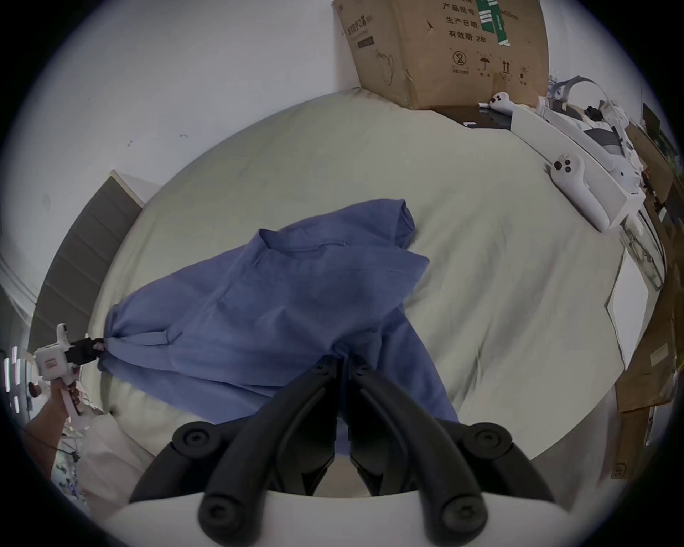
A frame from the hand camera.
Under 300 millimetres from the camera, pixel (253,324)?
yes

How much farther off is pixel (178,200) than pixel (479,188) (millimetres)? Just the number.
272

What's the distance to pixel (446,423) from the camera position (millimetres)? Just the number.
55

